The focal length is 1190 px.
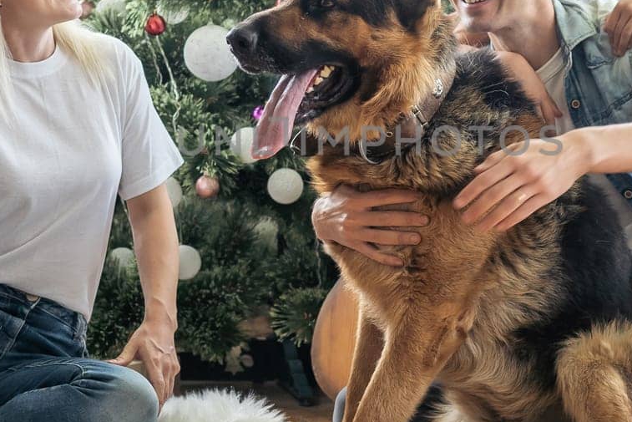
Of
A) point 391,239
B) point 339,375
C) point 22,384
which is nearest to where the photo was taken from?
point 391,239

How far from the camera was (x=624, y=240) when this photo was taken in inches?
84.2

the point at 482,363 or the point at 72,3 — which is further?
the point at 72,3

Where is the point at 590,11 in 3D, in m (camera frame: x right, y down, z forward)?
(0.56, -0.40, 2.36)

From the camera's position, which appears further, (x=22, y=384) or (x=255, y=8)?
(x=255, y=8)

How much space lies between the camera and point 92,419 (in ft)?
7.77

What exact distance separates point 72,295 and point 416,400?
85 cm

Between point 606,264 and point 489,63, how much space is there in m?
0.41

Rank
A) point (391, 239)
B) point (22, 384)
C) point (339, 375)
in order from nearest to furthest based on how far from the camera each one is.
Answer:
point (391, 239) < point (22, 384) < point (339, 375)

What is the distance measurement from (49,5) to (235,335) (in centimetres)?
127

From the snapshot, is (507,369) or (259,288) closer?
(507,369)

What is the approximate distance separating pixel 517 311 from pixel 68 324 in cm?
99

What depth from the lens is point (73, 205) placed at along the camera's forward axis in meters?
2.50

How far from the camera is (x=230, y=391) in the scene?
295 centimetres

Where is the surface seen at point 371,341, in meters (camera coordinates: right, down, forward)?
(0.10, 0.24, 2.19)

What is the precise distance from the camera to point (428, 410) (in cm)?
243

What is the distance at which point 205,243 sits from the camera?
3428 millimetres

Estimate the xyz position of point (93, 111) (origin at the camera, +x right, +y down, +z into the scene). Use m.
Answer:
(-0.47, -0.21, 2.54)

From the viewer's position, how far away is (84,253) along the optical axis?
8.24ft

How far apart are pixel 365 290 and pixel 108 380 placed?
0.62 metres

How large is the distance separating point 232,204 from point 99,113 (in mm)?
964

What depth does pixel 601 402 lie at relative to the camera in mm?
1921

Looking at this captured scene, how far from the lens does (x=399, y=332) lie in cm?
200
